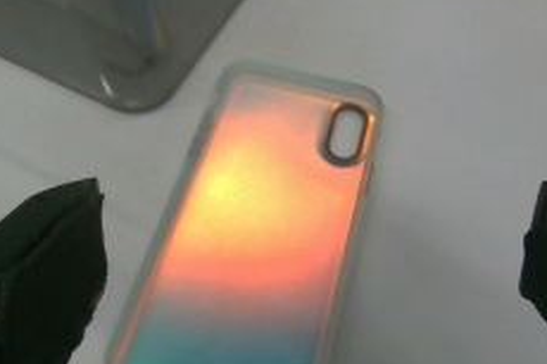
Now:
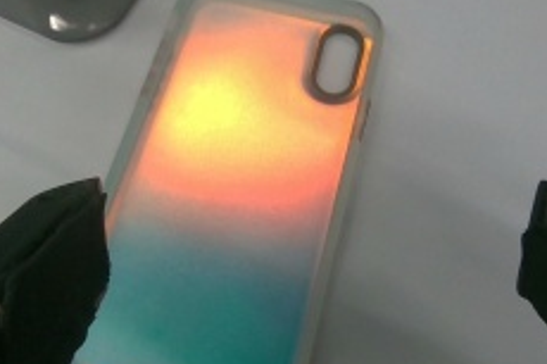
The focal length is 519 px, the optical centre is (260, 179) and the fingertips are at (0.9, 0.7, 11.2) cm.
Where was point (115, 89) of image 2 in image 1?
[165, 151]
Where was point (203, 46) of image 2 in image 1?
[237, 118]
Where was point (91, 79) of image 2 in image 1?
[146, 143]
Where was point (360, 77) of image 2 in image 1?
[365, 145]
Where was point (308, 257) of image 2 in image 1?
[323, 291]
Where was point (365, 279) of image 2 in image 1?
[371, 326]
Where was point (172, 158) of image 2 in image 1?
[210, 209]
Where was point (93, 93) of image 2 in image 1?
[148, 155]
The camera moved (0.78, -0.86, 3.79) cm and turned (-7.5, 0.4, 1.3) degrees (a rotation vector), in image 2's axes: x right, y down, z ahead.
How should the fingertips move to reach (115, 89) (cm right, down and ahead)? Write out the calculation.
Match in image 1: (165, 151)
Lens distortion: small
Without the rotation = (165, 151) rotated by (7.5, -0.4, -1.3) degrees = (158, 84)
Disparity in x = 158 - 115 = 43 px
Pixels from centre = 158 - 260 = -102 px
Depth = (focal length * move right - pixels from centre * move ahead) / disparity = (519 * 0.78 - (-102) * 3.79) / 43 = (404.82 - (-386.58)) / 43 = 791.4 / 43 = 18.4 cm
Right of the camera = (x - centre x) * depth / focal length = (115 - 260) * 18.4 / 519 = -5.1 cm
Down from the camera = (y - centre y) * depth / focal length = (89 - 179) * 18.4 / 519 = -3.2 cm
Offset = (right, down, depth) - fingertips = (-5.1, -3.2, 18.4) - (0.9, 0.7, 11.2) = (-6.0, -3.9, 7.2) cm
Would closing now pinch that exact spot? no
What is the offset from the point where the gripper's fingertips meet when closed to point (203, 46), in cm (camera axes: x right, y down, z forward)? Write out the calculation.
Match in image 1: (237, 118)
Lens distortion: small
Without the rotation = (237, 118) rotated by (7.5, -0.4, -1.3) degrees = (231, 48)
Disparity in x = 231 - 203 = 28 px
Pixels from centre = 231 - 260 = -29 px
Depth = (focal length * move right - pixels from centre * move ahead) / disparity = (519 * 0.78 - (-29) * 3.79) / 28 = (404.82 - (-109.91)) / 28 = 514.73 / 28 = 18.4 cm
Right of the camera = (x - centre x) * depth / focal length = (203 - 260) * 18.4 / 519 = -2.0 cm
Down from the camera = (y - centre y) * depth / focal length = (46 - 179) * 18.4 / 519 = -4.7 cm
Offset = (right, down, depth) - fingertips = (-2.0, -4.7, 18.4) - (0.9, 0.7, 11.2) = (-2.9, -5.4, 7.2) cm
Would closing now pinch that exact spot? no
